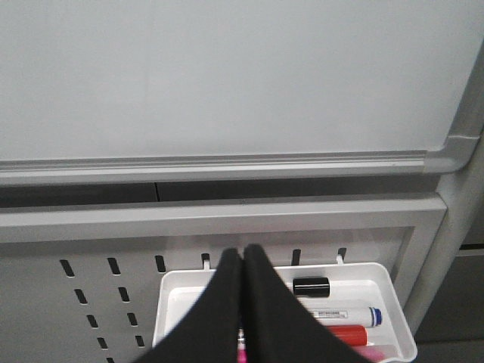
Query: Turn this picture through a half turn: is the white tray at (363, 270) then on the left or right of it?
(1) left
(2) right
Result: 1
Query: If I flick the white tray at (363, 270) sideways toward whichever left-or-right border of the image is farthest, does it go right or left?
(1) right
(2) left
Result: 2
